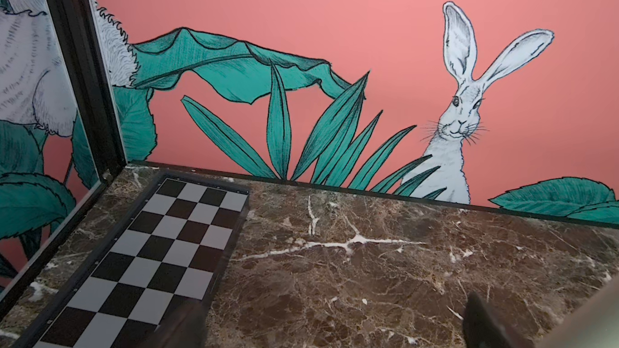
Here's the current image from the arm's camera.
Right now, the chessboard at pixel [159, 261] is 0.288 m from the gripper tips.
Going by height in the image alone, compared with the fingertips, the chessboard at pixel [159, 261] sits higher.
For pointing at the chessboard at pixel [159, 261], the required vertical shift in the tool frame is down.
